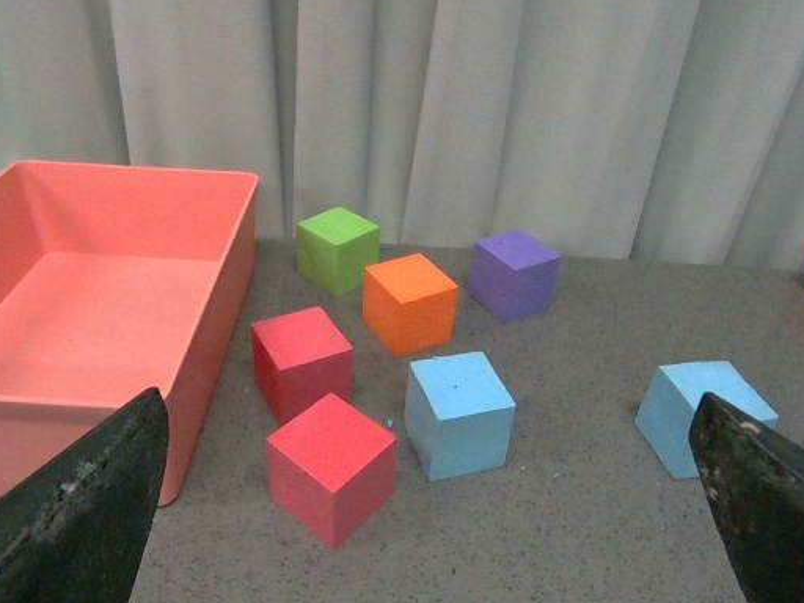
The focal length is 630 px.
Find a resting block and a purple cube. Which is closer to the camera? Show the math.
Resting block: pixel (676, 390), depth ≈ 44.9 cm
Purple cube: pixel (515, 269), depth ≈ 57.4 cm
Compare the depths: 44.9 < 57.4
Closer to the camera: resting block
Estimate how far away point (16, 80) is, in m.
0.624
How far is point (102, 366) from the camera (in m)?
0.522
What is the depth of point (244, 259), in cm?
58.5
